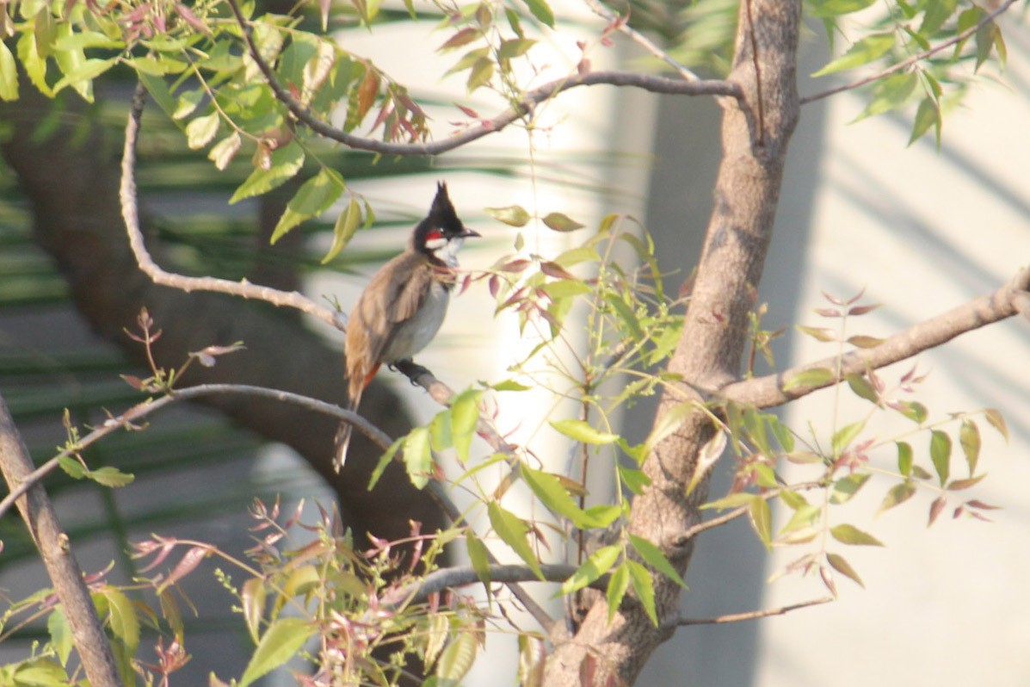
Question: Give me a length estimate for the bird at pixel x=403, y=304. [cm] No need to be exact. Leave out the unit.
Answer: 20

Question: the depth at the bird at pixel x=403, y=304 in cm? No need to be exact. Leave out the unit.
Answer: 110

